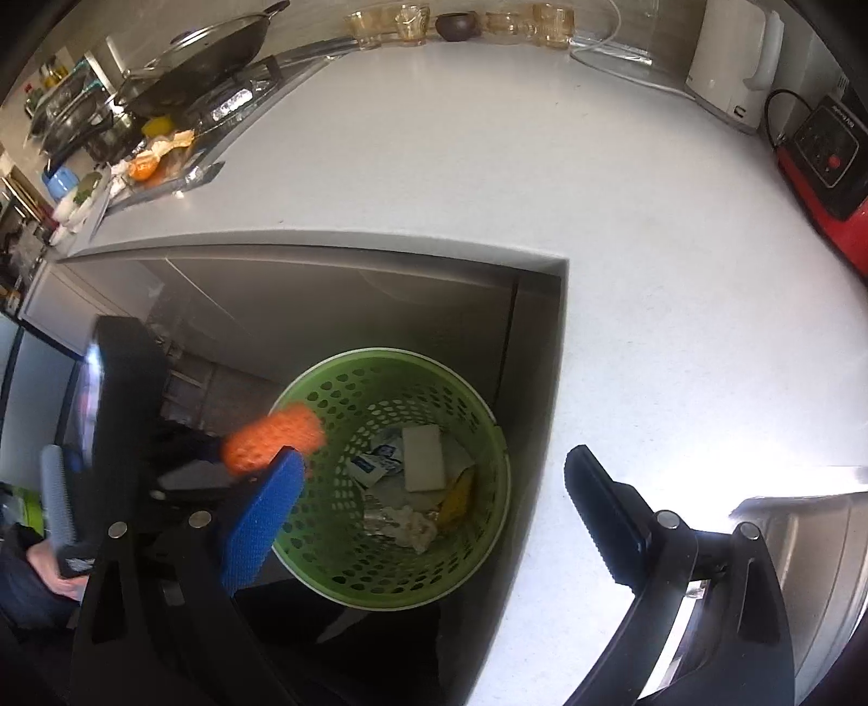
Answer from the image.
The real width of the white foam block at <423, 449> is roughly 6 centimetres.
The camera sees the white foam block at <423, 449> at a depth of 50 centimetres.
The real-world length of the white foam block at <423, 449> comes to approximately 10 centimetres.
